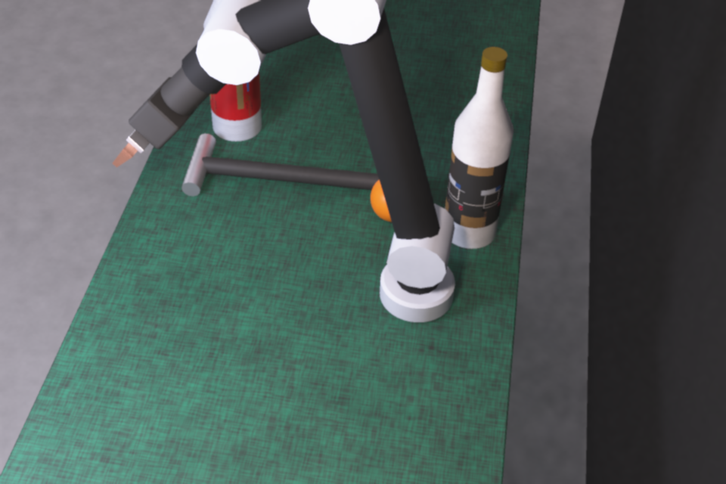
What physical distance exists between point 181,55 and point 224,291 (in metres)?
1.756

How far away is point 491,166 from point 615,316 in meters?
0.728

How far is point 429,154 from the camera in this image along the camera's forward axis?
1621 mm

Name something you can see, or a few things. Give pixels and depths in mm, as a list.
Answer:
- hammer [265, 171]: 1551 mm

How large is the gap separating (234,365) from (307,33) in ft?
1.419

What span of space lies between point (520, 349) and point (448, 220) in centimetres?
103.0

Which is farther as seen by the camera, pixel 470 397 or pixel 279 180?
pixel 279 180

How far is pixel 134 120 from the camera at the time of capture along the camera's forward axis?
49.66 inches

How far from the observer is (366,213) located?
1526 millimetres

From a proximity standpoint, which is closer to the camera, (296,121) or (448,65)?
(296,121)

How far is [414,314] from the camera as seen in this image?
1.369 metres

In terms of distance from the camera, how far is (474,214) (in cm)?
143.6

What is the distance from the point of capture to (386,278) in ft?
4.561

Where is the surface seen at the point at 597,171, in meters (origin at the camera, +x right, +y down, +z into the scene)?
(0.571, -0.172, 2.585)

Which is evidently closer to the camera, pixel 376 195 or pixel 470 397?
pixel 470 397

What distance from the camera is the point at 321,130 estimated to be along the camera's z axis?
165.3 centimetres

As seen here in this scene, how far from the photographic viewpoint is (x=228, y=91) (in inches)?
61.44

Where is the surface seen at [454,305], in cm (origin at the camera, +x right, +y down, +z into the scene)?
(12.1, 8.4, 140.8)
